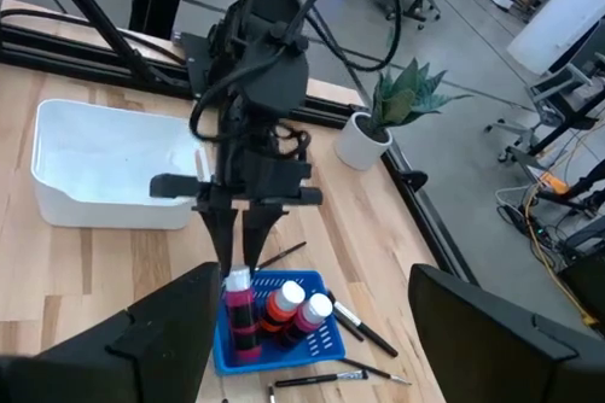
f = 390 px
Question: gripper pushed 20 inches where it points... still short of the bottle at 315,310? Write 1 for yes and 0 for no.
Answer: 0

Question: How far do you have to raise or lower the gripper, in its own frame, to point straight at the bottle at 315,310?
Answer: 7.5 inches down

